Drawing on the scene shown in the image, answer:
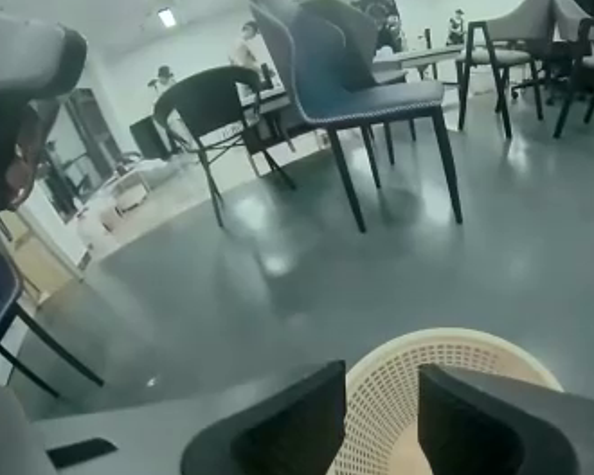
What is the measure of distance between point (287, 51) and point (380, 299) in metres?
0.728

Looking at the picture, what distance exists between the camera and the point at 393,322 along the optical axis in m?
0.670

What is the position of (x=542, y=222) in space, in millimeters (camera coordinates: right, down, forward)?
(816, -49, 676)

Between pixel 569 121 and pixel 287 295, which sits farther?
pixel 569 121

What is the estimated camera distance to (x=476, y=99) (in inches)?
77.39

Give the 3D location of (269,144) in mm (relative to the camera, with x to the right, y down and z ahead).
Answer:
(-216, -659, 1948)

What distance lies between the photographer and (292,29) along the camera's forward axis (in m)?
0.795

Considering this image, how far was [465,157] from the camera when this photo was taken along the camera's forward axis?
1190mm

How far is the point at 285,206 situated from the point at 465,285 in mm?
1008

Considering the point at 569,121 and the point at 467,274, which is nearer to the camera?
the point at 467,274

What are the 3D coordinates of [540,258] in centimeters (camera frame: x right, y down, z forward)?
(70.0, 6.8, 58.8)

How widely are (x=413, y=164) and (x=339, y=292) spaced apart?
889 mm

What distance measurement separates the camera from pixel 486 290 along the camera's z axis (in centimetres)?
60.7

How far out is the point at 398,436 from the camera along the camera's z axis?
1.327 ft

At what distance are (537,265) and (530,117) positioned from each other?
1493 millimetres

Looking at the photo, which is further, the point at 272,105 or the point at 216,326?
the point at 272,105

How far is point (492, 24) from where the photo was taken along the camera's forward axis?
35.52 inches

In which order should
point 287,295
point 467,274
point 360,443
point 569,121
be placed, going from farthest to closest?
point 569,121 → point 287,295 → point 467,274 → point 360,443

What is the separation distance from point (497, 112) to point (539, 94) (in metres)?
0.373

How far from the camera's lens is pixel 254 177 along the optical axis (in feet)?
6.644

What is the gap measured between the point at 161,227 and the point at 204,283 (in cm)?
102.6

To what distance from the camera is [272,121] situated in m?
1.876

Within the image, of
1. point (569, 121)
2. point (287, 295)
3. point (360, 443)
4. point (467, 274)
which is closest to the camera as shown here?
point (360, 443)
